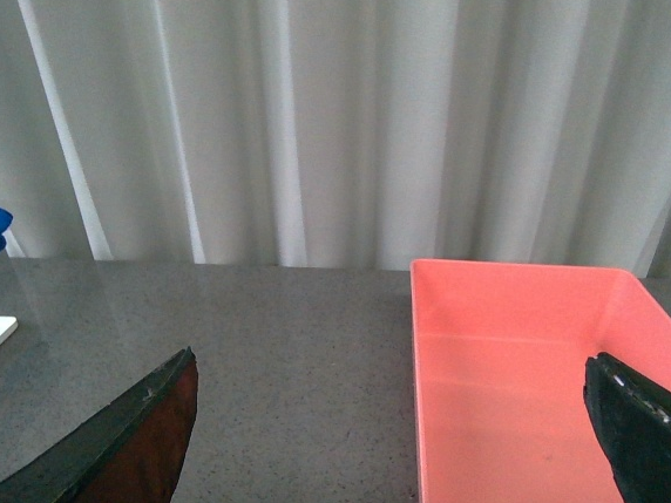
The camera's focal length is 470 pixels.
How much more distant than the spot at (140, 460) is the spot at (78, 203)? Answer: 66.4 centimetres
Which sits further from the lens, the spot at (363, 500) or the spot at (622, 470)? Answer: the spot at (363, 500)
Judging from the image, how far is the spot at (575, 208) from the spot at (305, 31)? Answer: 45.8 centimetres
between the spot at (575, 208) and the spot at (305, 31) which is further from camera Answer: the spot at (575, 208)
